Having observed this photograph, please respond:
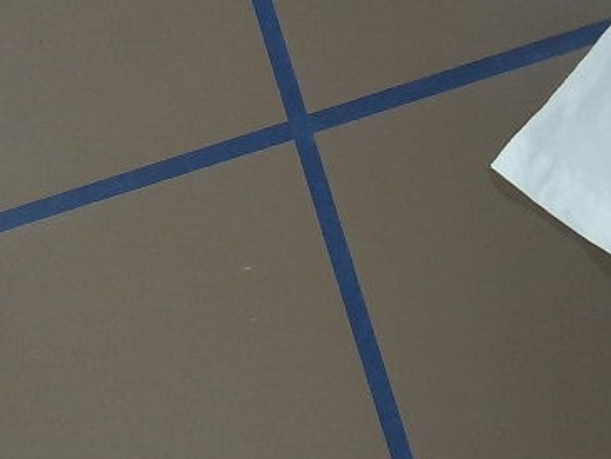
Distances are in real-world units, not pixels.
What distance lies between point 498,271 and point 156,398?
179 mm

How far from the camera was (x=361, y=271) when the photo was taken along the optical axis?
382 millimetres

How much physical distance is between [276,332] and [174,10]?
0.568 ft

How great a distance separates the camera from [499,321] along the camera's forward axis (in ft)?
1.228

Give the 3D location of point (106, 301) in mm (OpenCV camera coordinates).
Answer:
(-101, 36, 392)

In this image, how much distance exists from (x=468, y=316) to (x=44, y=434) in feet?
0.716

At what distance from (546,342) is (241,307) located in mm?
148

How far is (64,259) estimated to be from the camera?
0.395 meters

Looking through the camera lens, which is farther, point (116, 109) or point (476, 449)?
point (116, 109)

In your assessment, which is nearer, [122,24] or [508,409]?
[508,409]

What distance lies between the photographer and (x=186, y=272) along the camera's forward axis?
0.389 metres

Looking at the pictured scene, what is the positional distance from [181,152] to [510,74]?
0.552 ft

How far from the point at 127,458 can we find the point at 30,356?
0.071 m

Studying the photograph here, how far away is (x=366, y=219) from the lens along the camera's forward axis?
1.256ft

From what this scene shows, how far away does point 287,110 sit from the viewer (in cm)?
38.9

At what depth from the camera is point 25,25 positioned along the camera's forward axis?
0.404 metres

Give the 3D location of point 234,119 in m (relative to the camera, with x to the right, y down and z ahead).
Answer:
(-0.036, -0.056, 0.392)

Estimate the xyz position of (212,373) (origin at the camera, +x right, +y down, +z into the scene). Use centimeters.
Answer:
(-4.6, 7.1, 38.5)

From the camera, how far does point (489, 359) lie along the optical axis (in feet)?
1.226

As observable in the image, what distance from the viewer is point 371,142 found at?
385 millimetres
